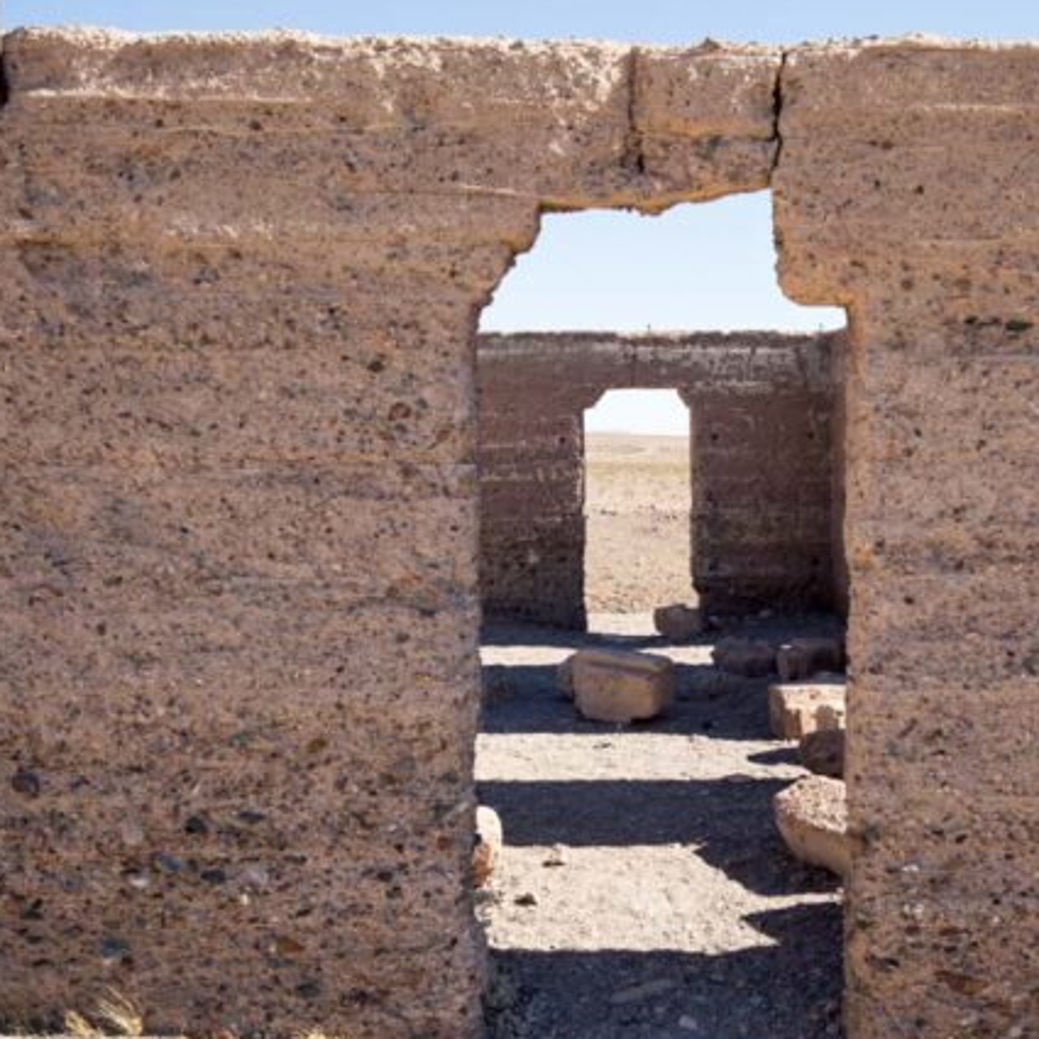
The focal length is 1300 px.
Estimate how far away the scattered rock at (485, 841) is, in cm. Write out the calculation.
Opposite edges: (490, 806), (483, 888)
Real span: about 32.7 cm
Span in the image = sqrt((490 - 483)^2 + (888 - 806)^2) = 82 px
Depth = focal length * real span / span in the image = 1300 * 32.7 / 82 = 518.4 cm
